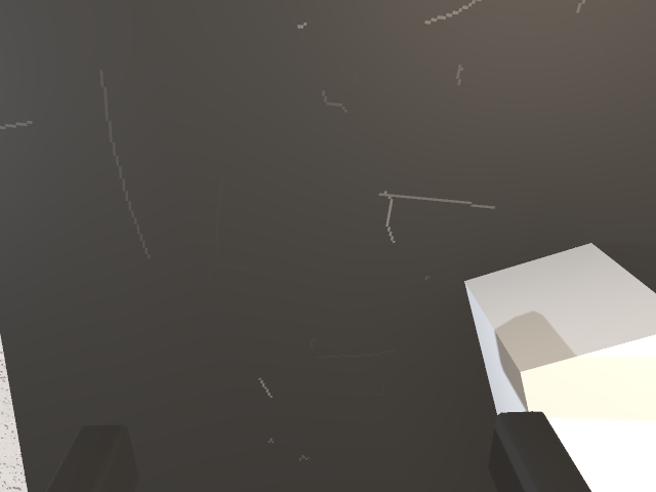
Prompt: Range to point (162, 397) in centimetres?
Response: 16.4 cm.

Prompt: Can you tell me which is farther away, the block @ (595, 367) or point (116, 412)?
Response: Point (116, 412).

Prompt: I want to know how far point (195, 399) is from the camera. Measure in centimetres.
Response: 16.5 cm.

Prompt: For my depth test, please say which of point (168, 310) and point (605, 86) is the farther object.
Response: Point (168, 310).

Prompt: How far back from the lens is point (441, 306) in centimetres?
Response: 15.5 cm.

Prompt: What's the distance from my viewpoint to point (460, 115) in centimetres?
Response: 13.2 cm.

Prompt: Estimate, in the real 3D scene, the distance from the block @ (595, 367) to point (116, 412). Measure in centimetres.
Response: 14.1 cm.

